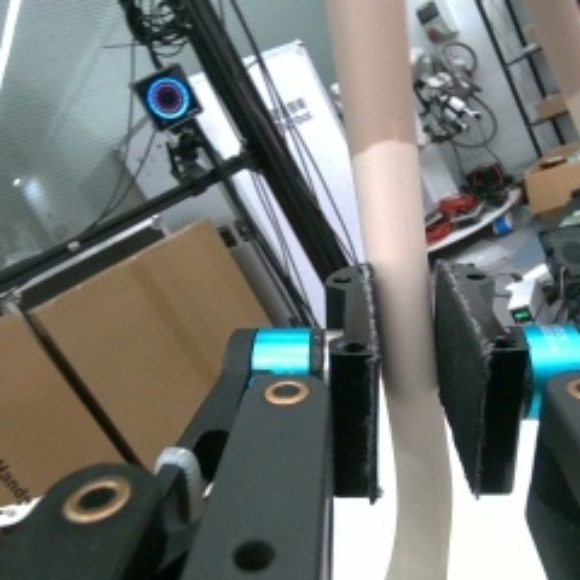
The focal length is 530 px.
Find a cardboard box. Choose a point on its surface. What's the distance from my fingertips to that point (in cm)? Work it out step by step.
Where the fingertips would meet: at (392, 319), depth ≈ 11.2 cm
Cardboard box: at (138, 327), depth ≈ 191.9 cm
Ahead = object depth − fingertip depth = 191.9 − 11.2 = 180.7 cm
Right of the fingertips ≈ -78.5 cm
Down from the fingertips ≈ 13.7 cm
Straight-line distance = √(ahead² + right² + down²) = √(180.7² + (-78.5)² + 13.7²) = 197.5 cm
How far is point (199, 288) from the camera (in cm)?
206.7
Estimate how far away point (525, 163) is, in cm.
315.3
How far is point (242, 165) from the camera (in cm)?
148.0
